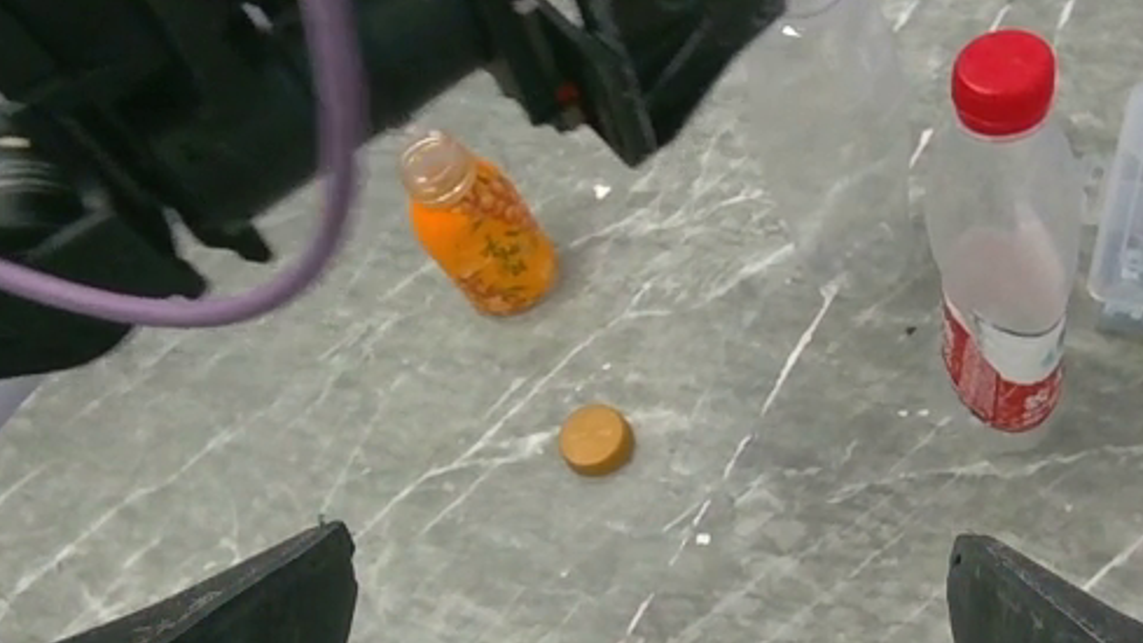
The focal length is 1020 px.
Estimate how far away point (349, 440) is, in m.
0.62
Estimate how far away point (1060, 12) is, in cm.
62.9
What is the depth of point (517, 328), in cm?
62.6
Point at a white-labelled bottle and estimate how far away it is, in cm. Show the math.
Pixel: (1006, 199)
Endpoints: (929, 239), (1078, 239)
Span in pixels = 1078 − 929 = 149 px
Real span ≈ 5.6 cm
Distance = focal length × real span / span in pixels = 1020 × 5.6 / 149 = 38.3 cm
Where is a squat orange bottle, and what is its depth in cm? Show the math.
Pixel: (482, 239)
Endpoints: (411, 140), (535, 305)
Span in pixels = √((535 − 411)² + (305 − 140)²) = 206 px
Real span ≈ 12.0 cm
Distance = focal length × real span / span in pixels = 1020 × 12.0 / 206 = 59.4 cm
